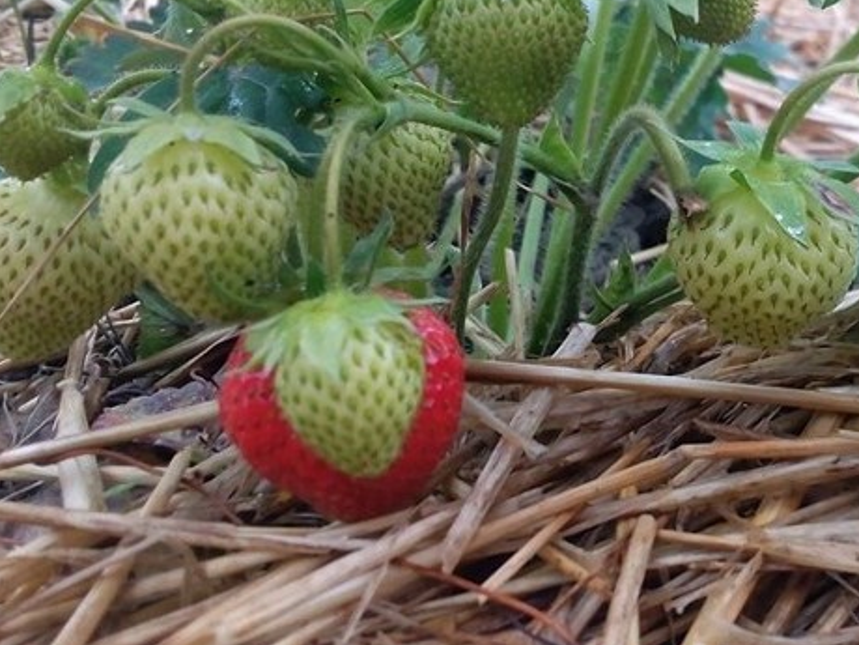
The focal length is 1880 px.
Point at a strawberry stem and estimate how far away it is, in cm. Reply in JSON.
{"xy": [486, 223], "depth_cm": 27.5}
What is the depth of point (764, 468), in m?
0.281
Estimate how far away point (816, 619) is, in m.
0.268
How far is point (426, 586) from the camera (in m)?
0.259
